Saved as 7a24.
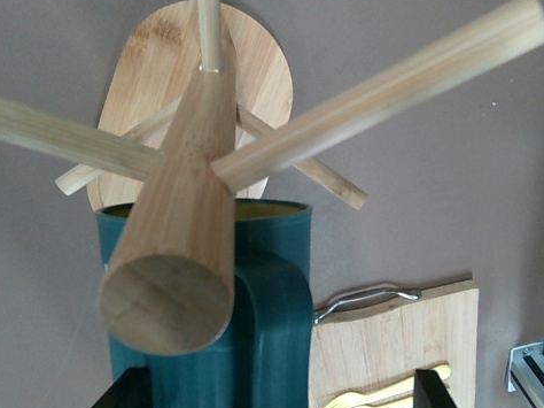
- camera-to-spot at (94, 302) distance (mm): 433
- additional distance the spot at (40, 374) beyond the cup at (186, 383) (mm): 332
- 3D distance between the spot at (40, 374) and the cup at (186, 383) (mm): 411
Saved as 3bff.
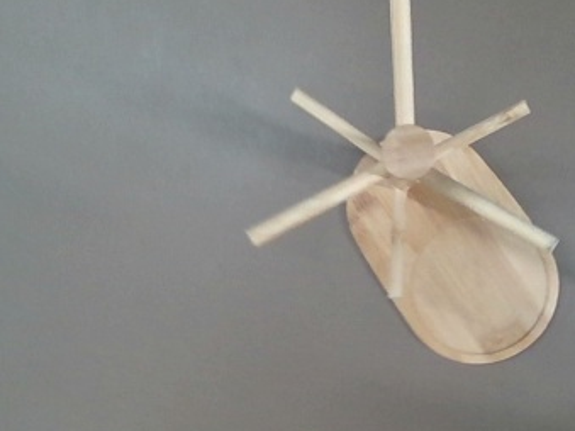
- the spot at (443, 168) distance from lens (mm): 560
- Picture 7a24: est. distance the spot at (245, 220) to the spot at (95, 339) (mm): 386
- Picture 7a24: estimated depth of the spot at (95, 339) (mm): 452
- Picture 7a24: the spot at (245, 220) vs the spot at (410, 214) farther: spot at (410, 214)
